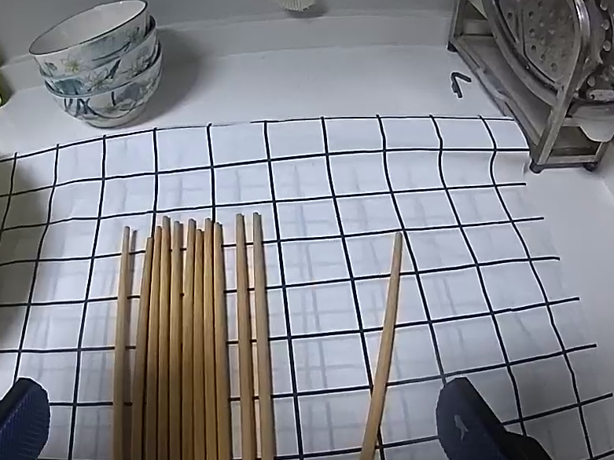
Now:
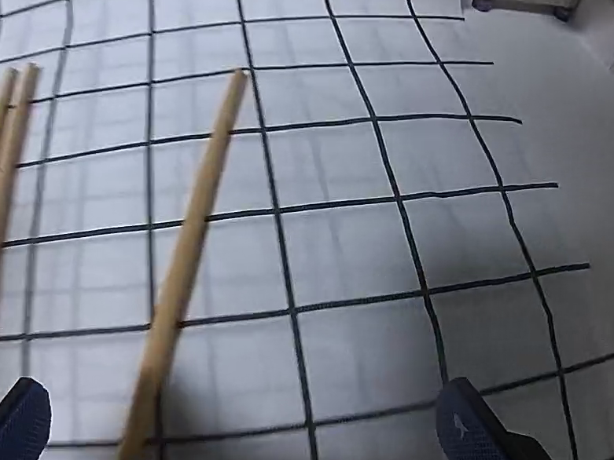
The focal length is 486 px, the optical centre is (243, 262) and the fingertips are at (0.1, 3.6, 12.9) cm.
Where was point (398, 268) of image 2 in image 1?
[494, 353]
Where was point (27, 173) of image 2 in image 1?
[274, 293]
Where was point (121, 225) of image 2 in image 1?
[344, 330]
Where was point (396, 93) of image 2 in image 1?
[487, 245]
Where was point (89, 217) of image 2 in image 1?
[323, 324]
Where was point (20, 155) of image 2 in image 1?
[266, 280]
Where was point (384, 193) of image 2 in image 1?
[484, 310]
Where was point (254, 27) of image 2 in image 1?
[399, 197]
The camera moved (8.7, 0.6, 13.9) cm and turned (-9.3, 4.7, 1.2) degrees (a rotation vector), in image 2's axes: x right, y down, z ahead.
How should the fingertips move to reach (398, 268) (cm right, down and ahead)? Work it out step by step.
In image 1: (494, 353)
Lens distortion: too large to triangulate
Depth ≈ 16.6 cm
Right of the camera ≈ 5.5 cm
Down from the camera ≈ 0.2 cm
Offset = (right, down, depth) - fingertips = (5.5, 0.2, 16.6) - (0.1, 3.6, 12.9) = (5.4, -3.4, 3.7) cm
Would closing now pinch that exact spot? no
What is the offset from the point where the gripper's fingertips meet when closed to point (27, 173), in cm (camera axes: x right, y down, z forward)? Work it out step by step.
In image 1: (274, 293)
Lens distortion: too large to triangulate
Depth ≈ 19.2 cm
Right of the camera ≈ -9.3 cm
Down from the camera ≈ -3.9 cm
Offset = (right, down, depth) - fingertips = (-9.3, -3.9, 19.2) - (0.1, 3.6, 12.9) = (-9.4, -7.5, 6.3) cm
Would closing now pinch that exact spot? no
